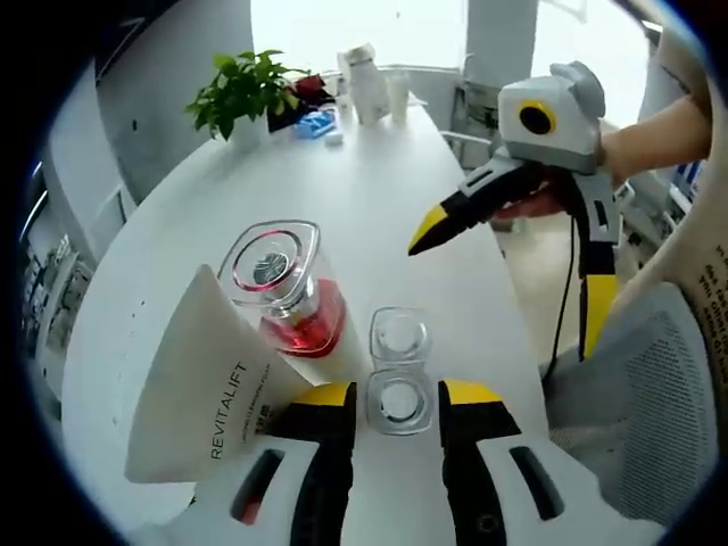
real distance point (486, 175) to point (402, 207) ... 7.4 inches
point (394, 267) camera depth ... 11.2 inches
camera range to point (486, 175) ... 6.9 inches
point (463, 288) camera depth ... 10.3 inches
